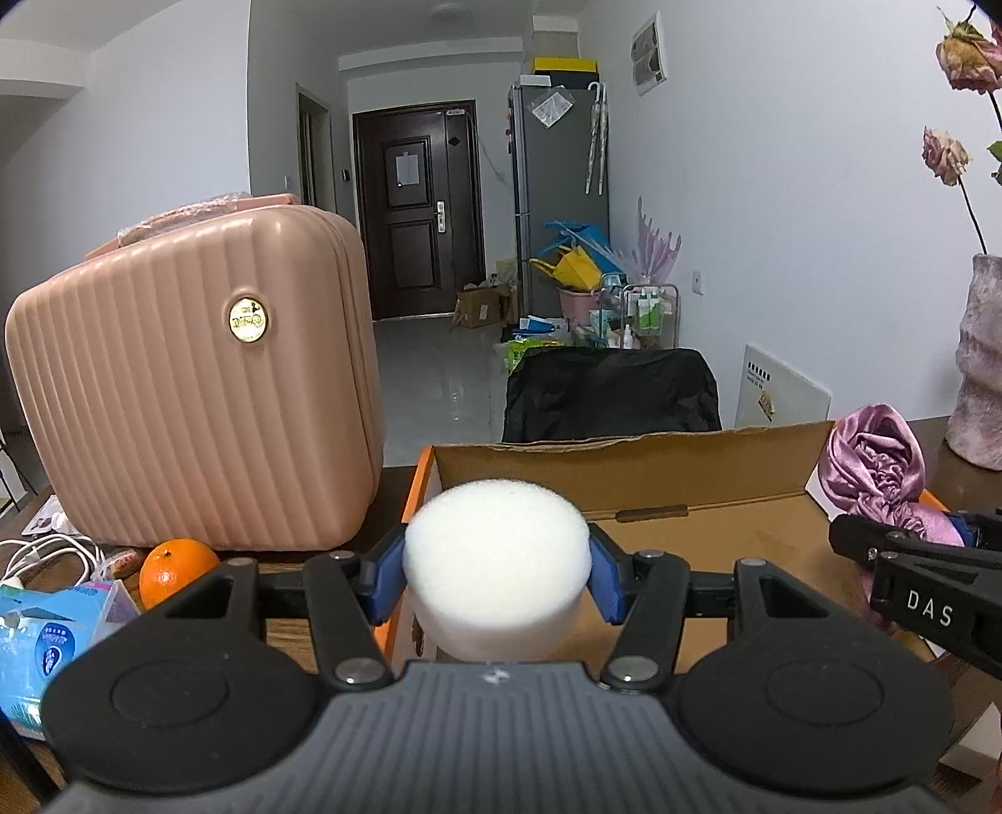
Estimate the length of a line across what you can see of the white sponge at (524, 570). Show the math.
True size ≈ 5.2 cm
Edge pixels: (404, 570), (590, 570)
Size in the image = 590 - 404 = 186 px
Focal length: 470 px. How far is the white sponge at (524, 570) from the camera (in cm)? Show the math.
Depth = focal length * true size / size in the image = 470 * 5.2 / 186 = 13.1 cm
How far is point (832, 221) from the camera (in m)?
0.80
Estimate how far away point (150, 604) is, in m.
0.21
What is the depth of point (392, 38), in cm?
295.2
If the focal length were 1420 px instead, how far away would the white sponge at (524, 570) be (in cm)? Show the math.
Depth = focal length * true size / size in the image = 1420 * 5.2 / 186 = 39.7 cm
